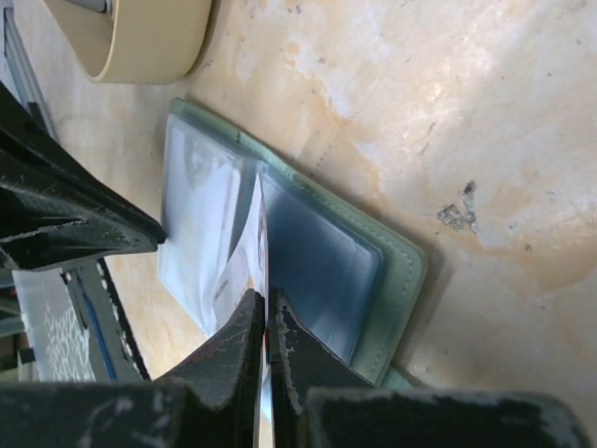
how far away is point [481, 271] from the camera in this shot 112 millimeters
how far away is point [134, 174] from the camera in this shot 296 millimeters
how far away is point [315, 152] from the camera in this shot 155 millimeters
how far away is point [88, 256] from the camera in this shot 225 millimeters
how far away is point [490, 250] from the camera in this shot 110 millimeters
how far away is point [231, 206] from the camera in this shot 177 millimeters
